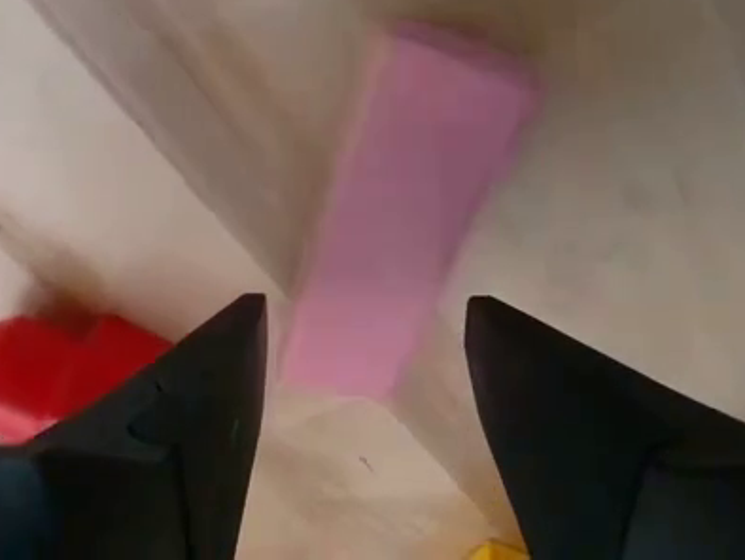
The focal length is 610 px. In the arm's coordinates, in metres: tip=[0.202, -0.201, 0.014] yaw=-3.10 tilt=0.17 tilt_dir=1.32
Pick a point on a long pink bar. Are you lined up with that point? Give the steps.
Long pink bar: pixel (405, 210)
Where the gripper would land: (366, 285)
Error right in the image: about 0.007 m
Error up in the image: about 0.018 m
Image right, in the arm's axes = (cos(yaw), sin(yaw)) = (cos(-3.10), sin(-3.10)) = (-0.999, -0.042)
Image up, in the arm's axes = (-sin(yaw), cos(yaw)) = (0.042, -0.999)
Move = error right * image right + error up * image up = 0.007 * (-0.999, -0.042) + 0.018 * (0.042, -0.999) = (-0.006, -0.018) m
Goal = tip + move = (0.202, -0.201) + (-0.006, -0.018) = (0.196, -0.219) m
Distance to move = sqrt((-0.006)^2 + (-0.018)^2) = 0.019 m
Lined up (within 0.02 m)? 0.019 < 0.02, so yes
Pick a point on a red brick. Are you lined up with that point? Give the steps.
Red brick: pixel (51, 375)
Where the gripper would land: (366, 285)
Error right in the image: about -0.066 m
Error up in the image: about -0.020 m
Image right, in the arm's axes = (cos(yaw), sin(yaw)) = (cos(-3.10), sin(-3.10)) = (-0.999, -0.042)
Image up, in the arm's axes = (-sin(yaw), cos(yaw)) = (0.042, -0.999)
Move = error right * image right + error up * image up = -0.066 * (-0.999, -0.042) + (-0.020) * (0.042, -0.999) = (0.065, 0.023) m
Goal = tip + move = (0.202, -0.201) + (0.065, 0.023) = (0.267, -0.178) m
Distance to move = sqrt(0.065^2 + 0.023^2) = 0.069 m
Lined up (within 0.02 m)? 0.069 >= 0.02, so no
